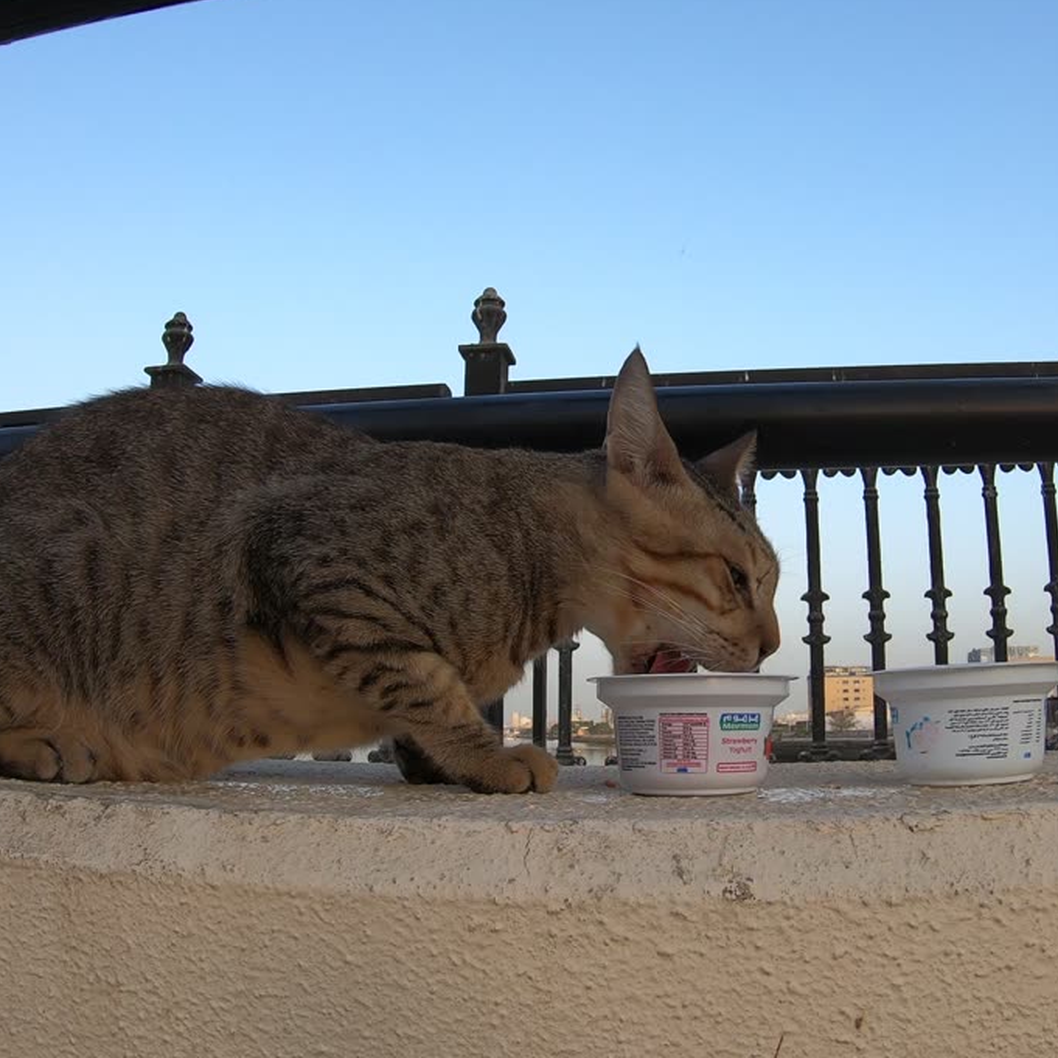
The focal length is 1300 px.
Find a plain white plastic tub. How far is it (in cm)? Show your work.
Location: (693, 730)
Edges: (614, 730), (771, 730)
Apparent span = 771 - 614 = 157 px
Physical span ≈ 7.3 cm
Depth = focal length × physical span / apparent span = 1300 × 7.3 / 157 = 60.4 cm
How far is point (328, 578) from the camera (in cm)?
69.8
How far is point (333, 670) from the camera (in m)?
0.69
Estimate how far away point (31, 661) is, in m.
0.73
